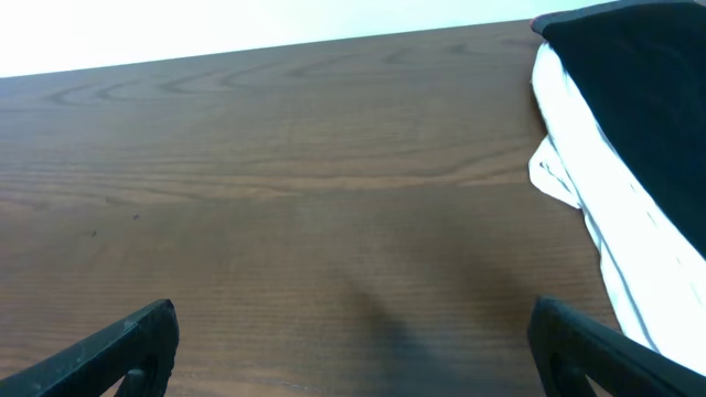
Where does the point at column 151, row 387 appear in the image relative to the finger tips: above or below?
below

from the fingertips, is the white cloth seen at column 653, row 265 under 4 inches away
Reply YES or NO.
NO

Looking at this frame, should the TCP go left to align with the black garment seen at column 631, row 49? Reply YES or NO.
NO

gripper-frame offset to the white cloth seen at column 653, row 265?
right 7.5 inches, then down 2.4 inches, then forward 4.5 inches

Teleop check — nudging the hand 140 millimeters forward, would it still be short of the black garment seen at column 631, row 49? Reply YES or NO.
YES

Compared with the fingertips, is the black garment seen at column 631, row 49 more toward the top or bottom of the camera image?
top

